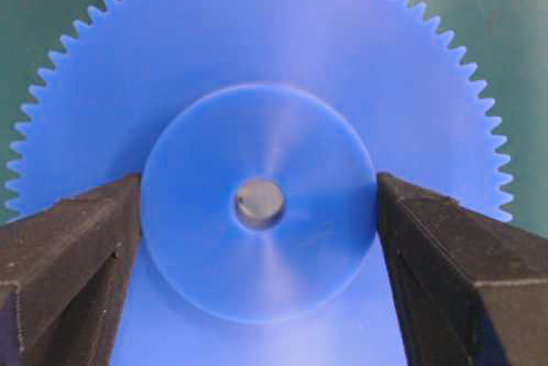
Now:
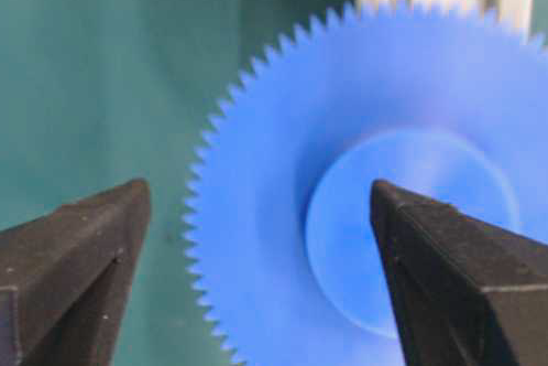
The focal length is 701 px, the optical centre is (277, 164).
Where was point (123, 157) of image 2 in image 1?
out of view
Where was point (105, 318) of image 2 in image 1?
on the gripper
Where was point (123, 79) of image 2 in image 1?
out of view
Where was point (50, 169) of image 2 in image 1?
out of view
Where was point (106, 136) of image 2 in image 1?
out of view
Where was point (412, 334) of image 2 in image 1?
on the gripper
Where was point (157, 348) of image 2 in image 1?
out of view
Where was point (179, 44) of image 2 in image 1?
out of view
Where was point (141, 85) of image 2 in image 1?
out of view
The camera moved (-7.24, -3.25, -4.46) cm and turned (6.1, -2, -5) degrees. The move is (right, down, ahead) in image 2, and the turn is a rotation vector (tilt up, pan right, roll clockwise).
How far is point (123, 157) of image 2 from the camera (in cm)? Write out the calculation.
Same point in image 1: out of view, so can't triangulate
Depth ≈ 28.6 cm
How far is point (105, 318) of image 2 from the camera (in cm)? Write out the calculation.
Same point in image 1: it moves with the camera, so can't triangulate
Depth ≈ 13.0 cm
